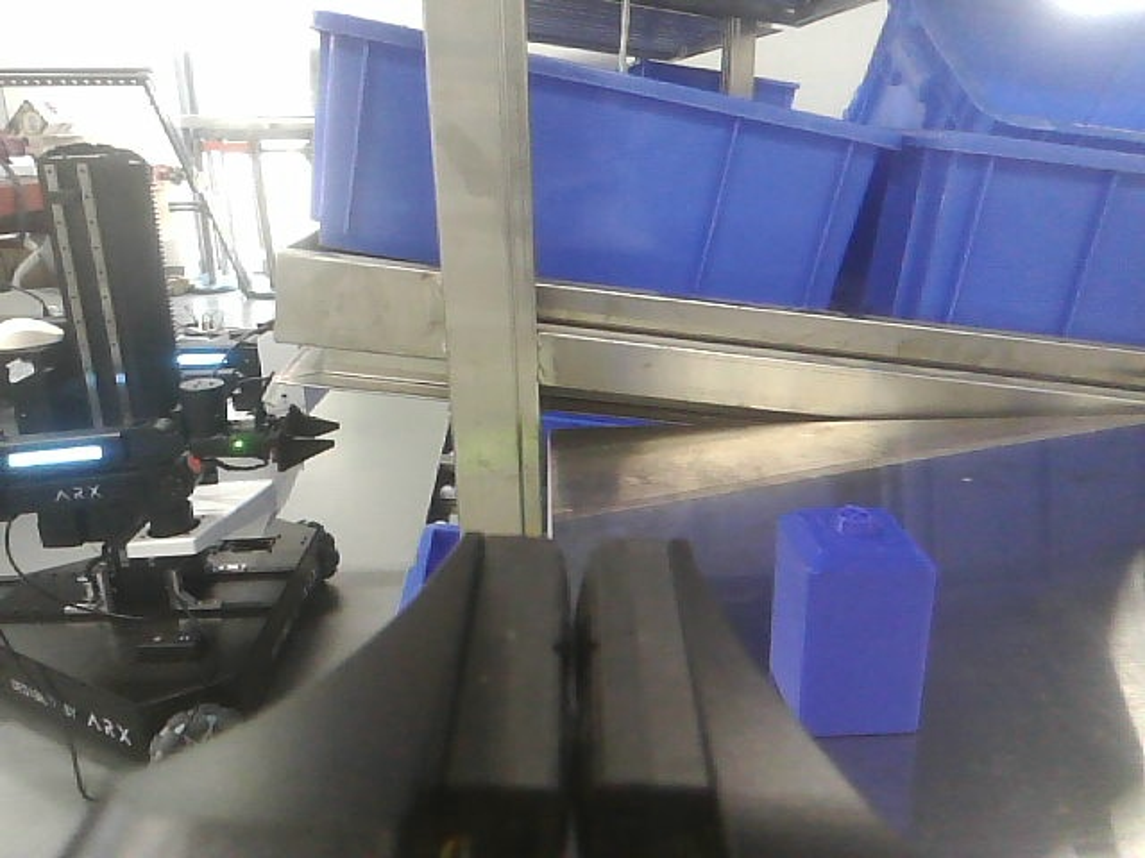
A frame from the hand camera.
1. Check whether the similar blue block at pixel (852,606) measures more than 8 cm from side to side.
Nope
